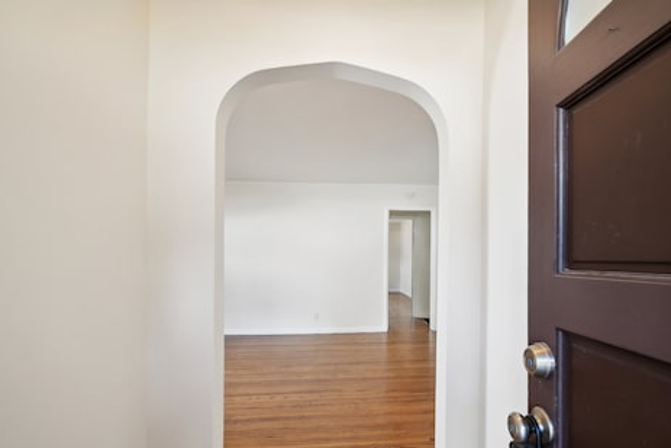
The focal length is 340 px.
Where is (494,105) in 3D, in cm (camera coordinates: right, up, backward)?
(63, 46, -131)

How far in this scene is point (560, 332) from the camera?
581 mm

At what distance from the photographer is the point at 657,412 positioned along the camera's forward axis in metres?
0.40

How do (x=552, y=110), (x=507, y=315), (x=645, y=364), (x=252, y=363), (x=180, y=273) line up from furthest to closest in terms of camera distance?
(x=252, y=363), (x=180, y=273), (x=507, y=315), (x=552, y=110), (x=645, y=364)

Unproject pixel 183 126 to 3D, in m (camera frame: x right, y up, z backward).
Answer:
(-0.57, 0.36, -1.40)

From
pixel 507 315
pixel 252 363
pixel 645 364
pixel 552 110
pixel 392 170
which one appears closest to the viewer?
pixel 645 364

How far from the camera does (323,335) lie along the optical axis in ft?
15.8

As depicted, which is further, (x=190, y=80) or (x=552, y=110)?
(x=190, y=80)

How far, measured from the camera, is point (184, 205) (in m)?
1.38

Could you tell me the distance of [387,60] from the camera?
144 cm

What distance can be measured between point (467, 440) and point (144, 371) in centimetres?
132

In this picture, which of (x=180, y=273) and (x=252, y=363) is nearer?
(x=180, y=273)

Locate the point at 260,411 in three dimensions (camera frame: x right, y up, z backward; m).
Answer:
(-0.57, -1.45, -2.55)

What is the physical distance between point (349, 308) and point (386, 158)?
7.42 feet

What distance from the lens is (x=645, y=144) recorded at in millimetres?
443

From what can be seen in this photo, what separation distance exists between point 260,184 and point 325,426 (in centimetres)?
360

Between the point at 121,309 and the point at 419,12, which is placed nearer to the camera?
the point at 121,309

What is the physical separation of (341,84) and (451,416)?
2.35 meters

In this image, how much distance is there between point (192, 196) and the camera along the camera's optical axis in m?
1.38

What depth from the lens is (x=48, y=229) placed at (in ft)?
3.11

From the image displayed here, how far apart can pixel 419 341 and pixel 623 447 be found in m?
4.25

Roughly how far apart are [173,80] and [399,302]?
733cm

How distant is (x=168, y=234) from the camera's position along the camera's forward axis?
1370mm
